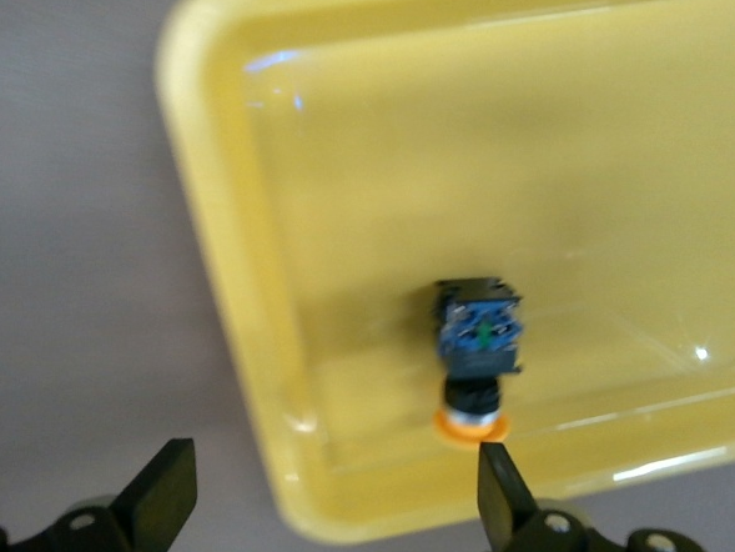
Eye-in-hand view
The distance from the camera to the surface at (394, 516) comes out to 10.0 inches.
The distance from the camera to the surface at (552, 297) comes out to 9.8 inches.
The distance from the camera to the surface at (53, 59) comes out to 7.3 inches.
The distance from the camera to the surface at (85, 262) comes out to 8.4 inches.
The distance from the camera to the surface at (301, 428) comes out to 9.4 inches.
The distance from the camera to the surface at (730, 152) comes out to 9.1 inches.
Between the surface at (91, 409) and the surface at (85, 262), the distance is 3.0 inches.
